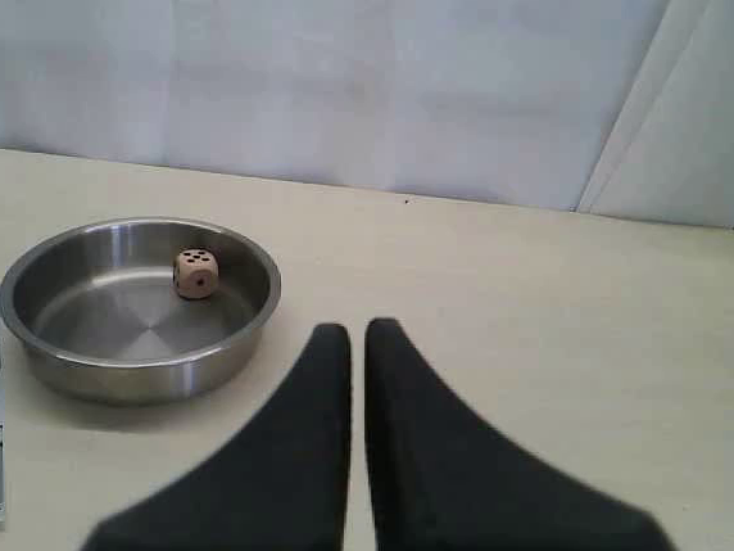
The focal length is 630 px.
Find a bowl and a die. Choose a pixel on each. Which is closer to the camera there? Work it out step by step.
Bowl: at (130, 376), depth ≈ 35.7 cm
Die: at (196, 274), depth ≈ 47.8 cm
Compare the depths: 35.7 < 47.8
Answer: bowl
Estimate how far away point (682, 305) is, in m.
0.587
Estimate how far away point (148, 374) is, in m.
0.358
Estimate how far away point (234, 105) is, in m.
0.662
